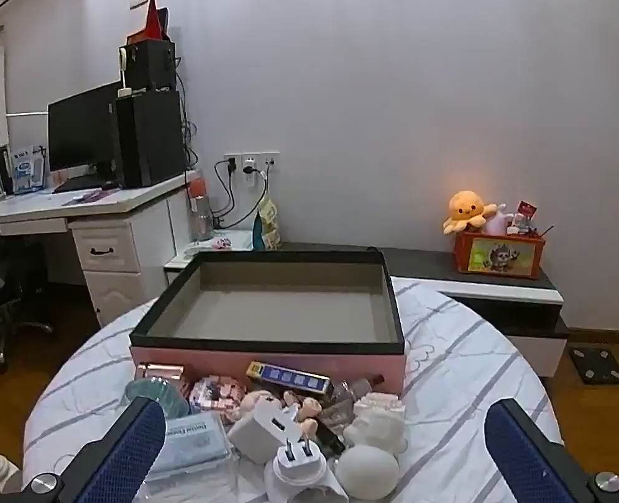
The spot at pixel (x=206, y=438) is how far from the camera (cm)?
26.5
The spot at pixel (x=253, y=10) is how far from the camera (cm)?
135.4
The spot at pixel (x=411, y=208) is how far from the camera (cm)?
151.1
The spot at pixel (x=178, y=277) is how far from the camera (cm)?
49.3
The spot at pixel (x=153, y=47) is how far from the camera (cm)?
124.5
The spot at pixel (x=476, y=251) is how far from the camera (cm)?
129.1
